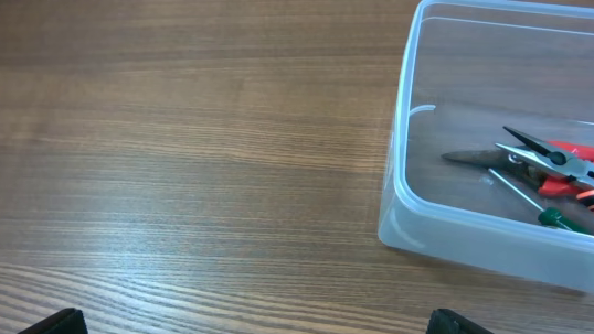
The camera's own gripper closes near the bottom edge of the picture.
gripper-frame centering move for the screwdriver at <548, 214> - right by 9.2 inches, down by 2.6 inches
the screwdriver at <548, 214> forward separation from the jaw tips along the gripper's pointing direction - 7.2 inches
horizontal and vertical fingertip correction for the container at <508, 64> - right by 8.6 inches, up by 1.7 inches
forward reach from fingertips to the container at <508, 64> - 10.3 inches
